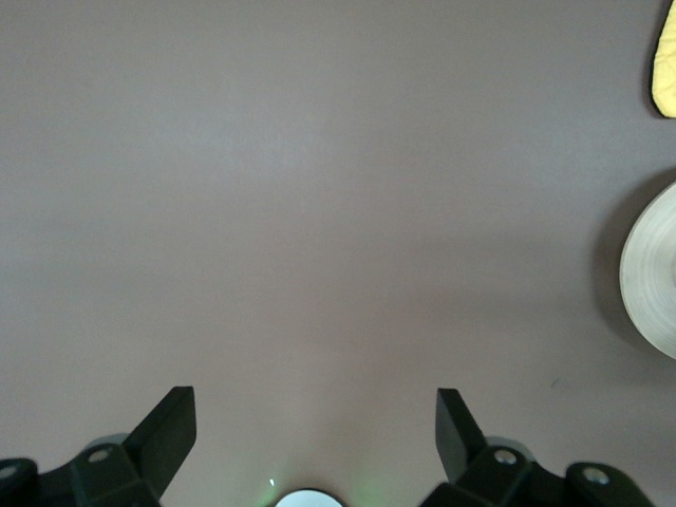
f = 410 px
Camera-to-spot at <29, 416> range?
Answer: Roughly 75.9 cm
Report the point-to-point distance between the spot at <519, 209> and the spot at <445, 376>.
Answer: Roughly 29.0 cm
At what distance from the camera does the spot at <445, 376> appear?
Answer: Roughly 67.1 cm
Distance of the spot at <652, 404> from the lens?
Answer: Roughly 64.9 cm
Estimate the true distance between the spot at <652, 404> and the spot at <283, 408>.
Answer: Roughly 60.1 cm
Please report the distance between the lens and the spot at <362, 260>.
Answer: Roughly 64.8 cm
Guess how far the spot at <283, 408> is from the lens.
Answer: Roughly 70.9 cm
